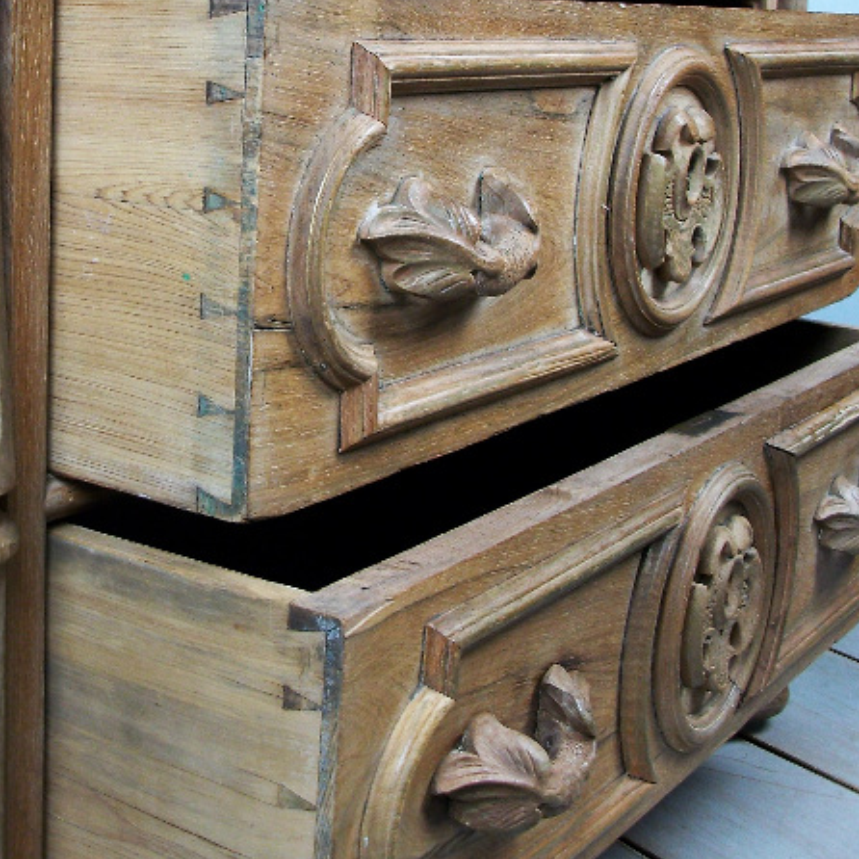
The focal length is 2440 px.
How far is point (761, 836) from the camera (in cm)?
165.8
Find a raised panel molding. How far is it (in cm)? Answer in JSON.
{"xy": [445, 728], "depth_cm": 116.2}
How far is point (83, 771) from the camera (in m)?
1.194
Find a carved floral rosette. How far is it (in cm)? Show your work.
Position in the image: (715, 609)
Endpoints: (684, 752), (744, 468)
Apparent span = √((744 − 684)² + (752 − 468)²) = 290 px
Actual span ≈ 16.9 cm
Distance from the camera = focal length × actual span / apparent span = 2440 × 16.9 / 290 = 142.2 cm
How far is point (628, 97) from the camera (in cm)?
134.9
